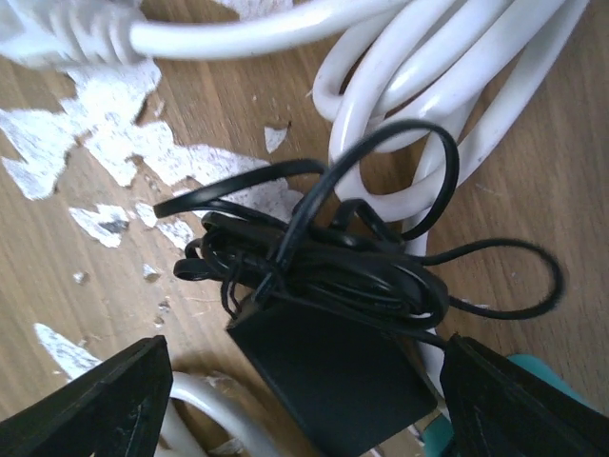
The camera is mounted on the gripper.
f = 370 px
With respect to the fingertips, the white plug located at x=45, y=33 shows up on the left side of the frame.
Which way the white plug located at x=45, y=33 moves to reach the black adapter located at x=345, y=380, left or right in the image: right.
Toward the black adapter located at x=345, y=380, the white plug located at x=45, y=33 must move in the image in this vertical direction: down.
